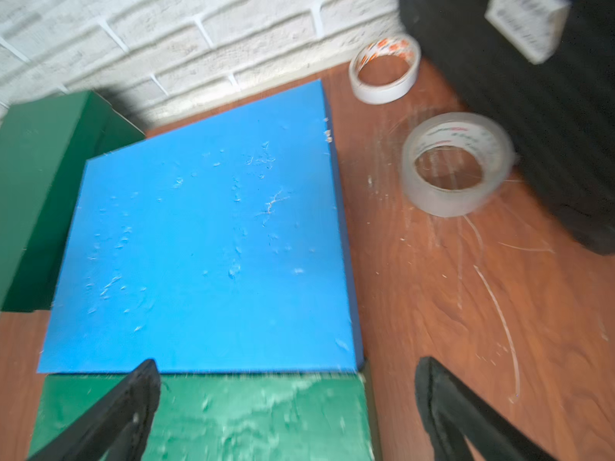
(1) How far is the white tape roll at (470, 131) displaced sideways from the gripper fingers? Round it.
Solution: right by 19 centimetres
(2) Along the direction of approach, how far does the white tape roll at (470, 131) lie ahead of the tips? Round it.
Solution: 23 centimetres
(3) How far above or below the gripper's pointing line is the white tape roll at (470, 131) in the wrist camera image? Round it.
Solution: up by 5 centimetres
